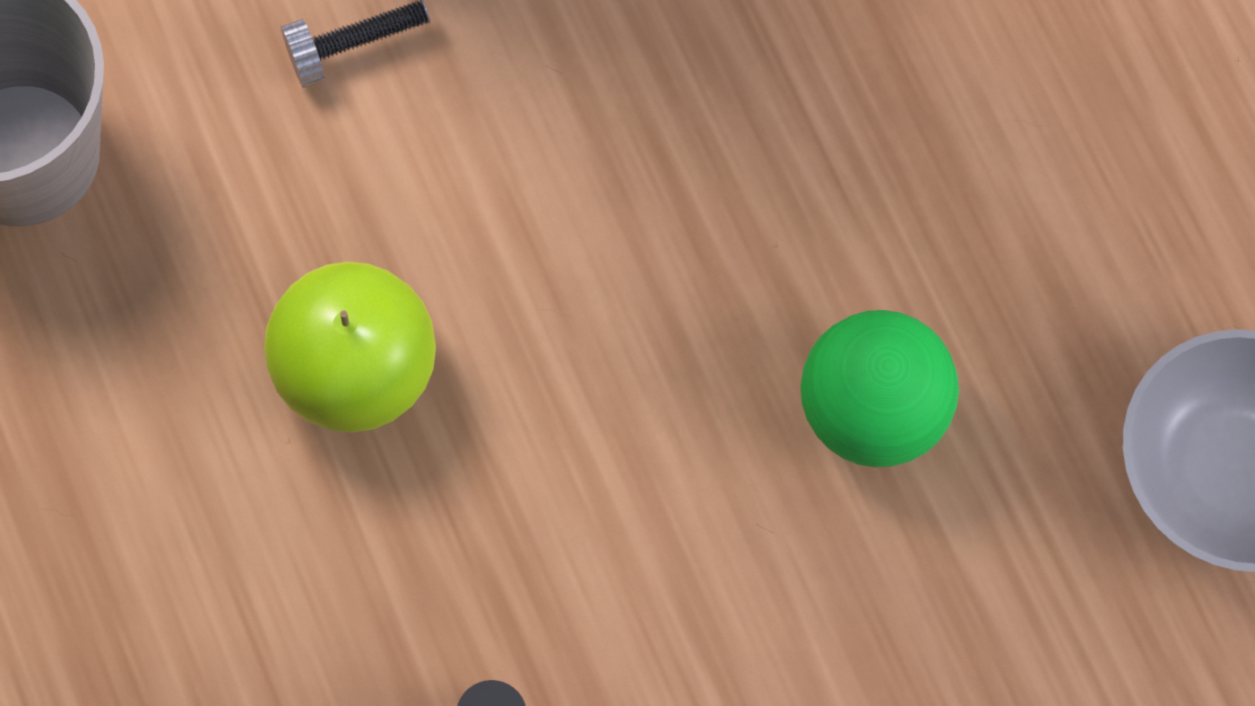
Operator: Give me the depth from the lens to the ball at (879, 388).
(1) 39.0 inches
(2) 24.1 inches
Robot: 1
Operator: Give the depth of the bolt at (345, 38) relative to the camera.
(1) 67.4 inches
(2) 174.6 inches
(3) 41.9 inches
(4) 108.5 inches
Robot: 3
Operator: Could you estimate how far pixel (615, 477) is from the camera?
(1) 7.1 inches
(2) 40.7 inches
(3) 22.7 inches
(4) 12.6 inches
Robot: 2
